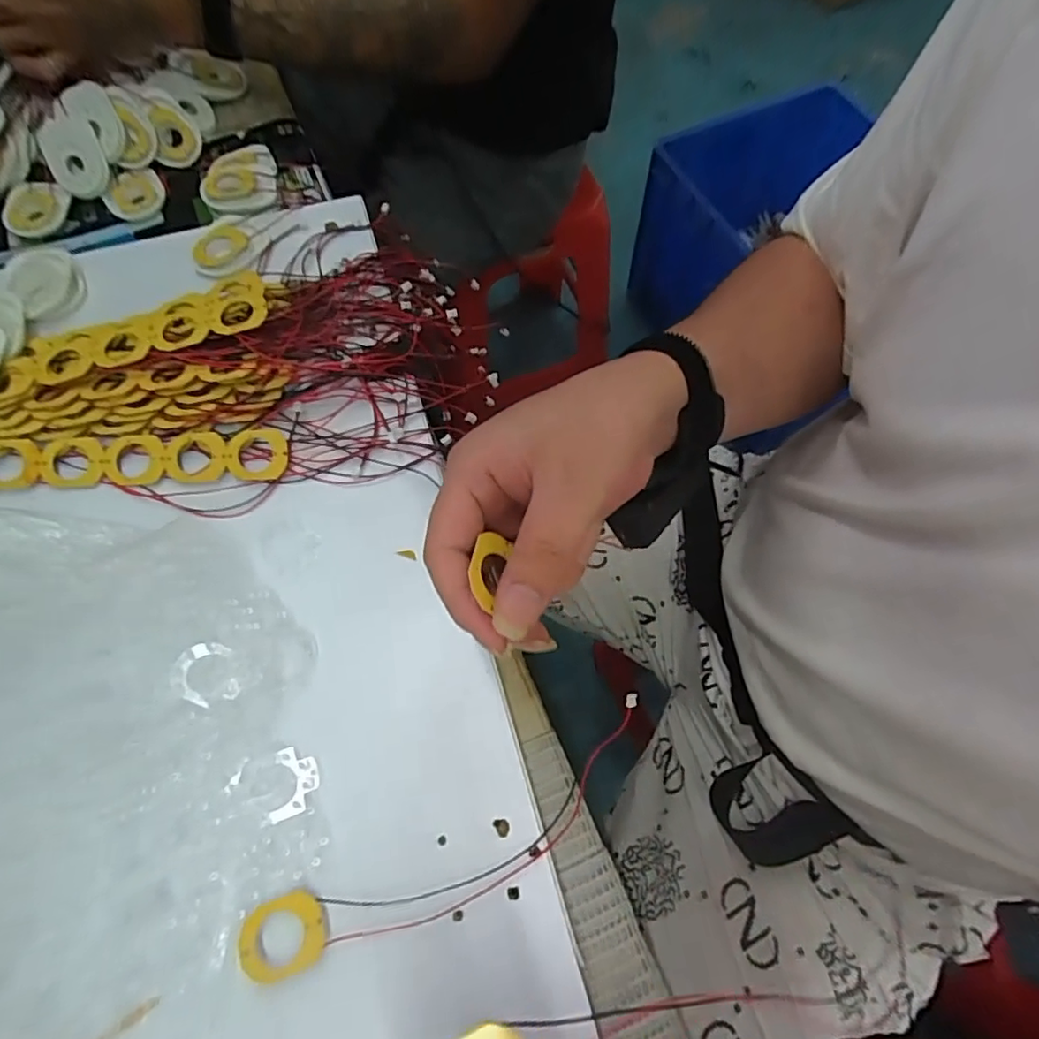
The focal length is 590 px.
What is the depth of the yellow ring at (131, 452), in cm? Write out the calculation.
Opposite edges: (104, 462), (165, 462)
True size ≈ 3.9 cm
Size in pixels = 165 - 104 = 61 px
Distance = focal length · true size / size in pixels = 590 · 3.9 / 61 = 37.7 cm
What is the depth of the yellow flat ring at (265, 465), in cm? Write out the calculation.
Opposite edges: (225, 454), (289, 454)
True size ≈ 4.0 cm
Size in pixels = 289 - 225 = 64 px
Distance = focal length · true size / size in pixels = 590 · 4.0 / 64 = 36.9 cm
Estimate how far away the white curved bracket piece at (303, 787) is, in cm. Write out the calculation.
Opposite edges: (289, 746), (280, 822)
True size ≈ 3.8 cm
Size in pixels = √((289 - 280)² + (822 - 746)²) = 77 px
Distance = focal length · true size / size in pixels = 590 · 3.8 / 77 = 29.1 cm
